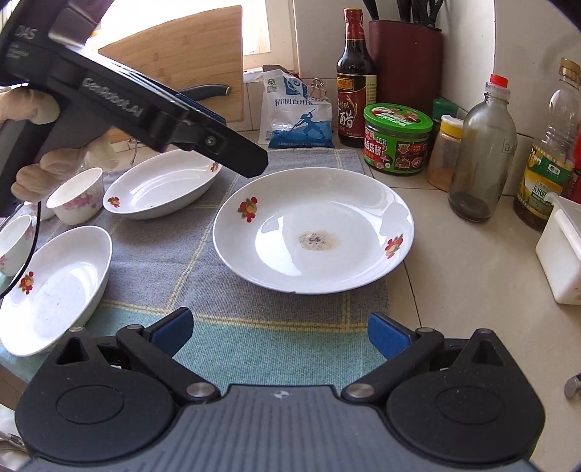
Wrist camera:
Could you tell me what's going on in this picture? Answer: A black robotic gripper is held over a kitchen counter set with white dishes on a striped blue cloth, with bottles and containers along the back.
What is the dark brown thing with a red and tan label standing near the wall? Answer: It's a glass bottle, seemingly of some sauce or drink.
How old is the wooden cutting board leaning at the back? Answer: Can't tell from the photo.
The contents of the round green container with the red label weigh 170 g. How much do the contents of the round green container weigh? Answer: They weigh 170 g.
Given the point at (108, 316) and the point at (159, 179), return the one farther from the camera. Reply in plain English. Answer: Comparing the point at (108, 316) with the point at (159, 179), the object at greater depth is the point at (159, 179).
